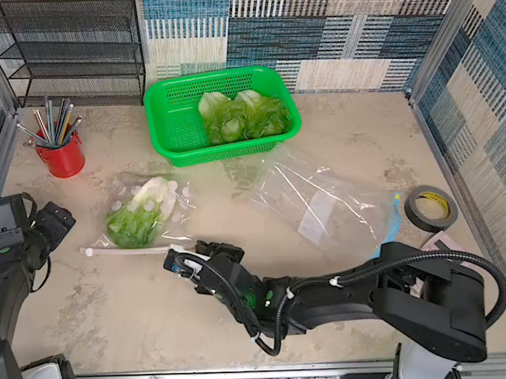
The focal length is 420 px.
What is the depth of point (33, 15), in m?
1.041
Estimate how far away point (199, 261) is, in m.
0.631
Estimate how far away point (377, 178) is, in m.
1.050
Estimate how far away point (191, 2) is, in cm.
103.5
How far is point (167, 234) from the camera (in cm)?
86.8
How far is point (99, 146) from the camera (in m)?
1.140
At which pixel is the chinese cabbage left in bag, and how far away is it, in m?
(221, 119), 1.034 m
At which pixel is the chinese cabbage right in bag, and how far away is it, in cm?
(261, 116), 104.5 cm
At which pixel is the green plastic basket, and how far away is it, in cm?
(223, 115), 103.8 cm
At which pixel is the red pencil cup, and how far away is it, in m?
(63, 161), 1.075 m
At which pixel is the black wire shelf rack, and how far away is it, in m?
(59, 43), 1.111 m
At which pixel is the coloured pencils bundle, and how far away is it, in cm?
(48, 131), 102.0 cm
